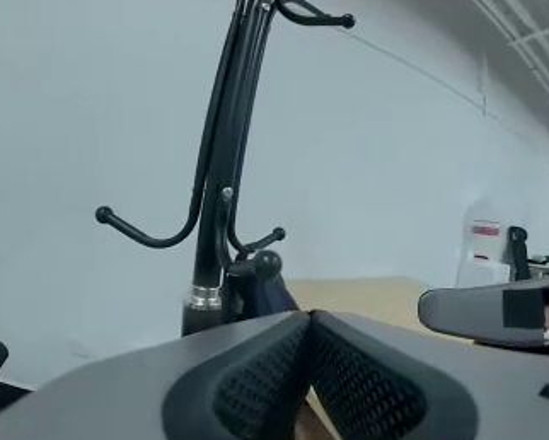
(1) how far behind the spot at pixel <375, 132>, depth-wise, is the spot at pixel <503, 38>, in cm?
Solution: 57
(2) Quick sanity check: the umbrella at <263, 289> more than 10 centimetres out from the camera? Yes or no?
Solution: yes
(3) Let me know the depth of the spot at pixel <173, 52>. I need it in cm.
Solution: 105
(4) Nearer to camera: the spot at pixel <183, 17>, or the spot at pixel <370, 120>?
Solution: spot at pixel <183, 17>
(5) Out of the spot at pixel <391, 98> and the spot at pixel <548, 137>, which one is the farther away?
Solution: spot at pixel <548, 137>
